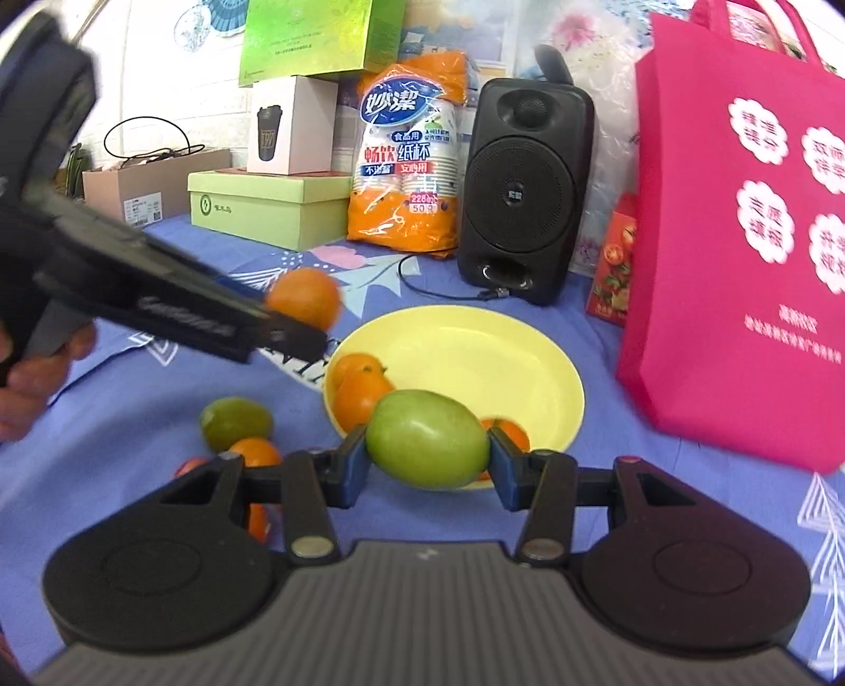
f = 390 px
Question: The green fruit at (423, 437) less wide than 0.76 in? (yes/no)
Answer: no

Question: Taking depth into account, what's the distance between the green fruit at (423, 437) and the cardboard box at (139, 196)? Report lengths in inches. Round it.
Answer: 28 in

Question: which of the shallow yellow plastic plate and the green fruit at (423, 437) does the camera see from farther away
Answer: the shallow yellow plastic plate

